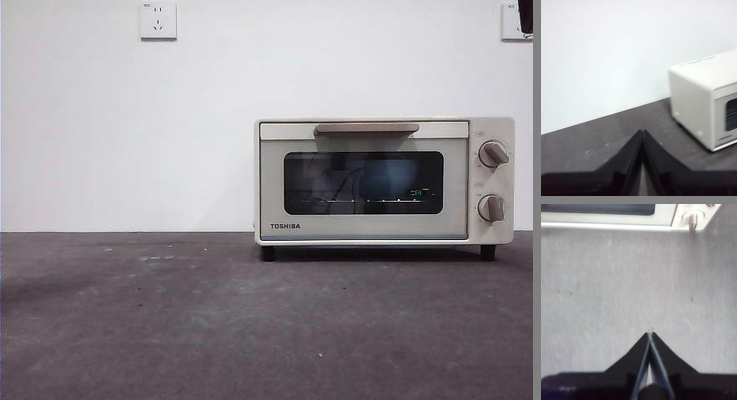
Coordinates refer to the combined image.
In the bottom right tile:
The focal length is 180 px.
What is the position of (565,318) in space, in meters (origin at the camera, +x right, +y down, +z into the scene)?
(-0.146, 0.033, 0.381)

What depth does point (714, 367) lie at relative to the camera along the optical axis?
37.1cm

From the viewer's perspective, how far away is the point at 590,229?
0.391m

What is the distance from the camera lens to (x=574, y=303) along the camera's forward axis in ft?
1.253

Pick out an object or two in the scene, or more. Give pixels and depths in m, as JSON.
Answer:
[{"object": "knob", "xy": [692, 219], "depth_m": 0.303}, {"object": "table", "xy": [640, 277], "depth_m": 0.385}]

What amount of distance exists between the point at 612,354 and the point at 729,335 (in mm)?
243

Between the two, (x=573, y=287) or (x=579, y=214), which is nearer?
(x=579, y=214)

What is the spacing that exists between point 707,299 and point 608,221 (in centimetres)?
24.9

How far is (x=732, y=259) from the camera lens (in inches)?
15.15

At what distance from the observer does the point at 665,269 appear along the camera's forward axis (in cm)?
38.5

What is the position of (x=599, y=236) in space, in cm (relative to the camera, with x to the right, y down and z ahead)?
(-8.2, -13.7, 39.0)

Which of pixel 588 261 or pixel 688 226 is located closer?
pixel 688 226

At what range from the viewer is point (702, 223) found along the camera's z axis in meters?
0.328

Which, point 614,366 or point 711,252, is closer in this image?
point 614,366

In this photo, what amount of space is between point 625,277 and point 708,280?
175mm

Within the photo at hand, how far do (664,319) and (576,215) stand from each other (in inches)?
9.89

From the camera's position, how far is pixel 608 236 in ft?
1.280

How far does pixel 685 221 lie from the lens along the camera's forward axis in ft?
1.061
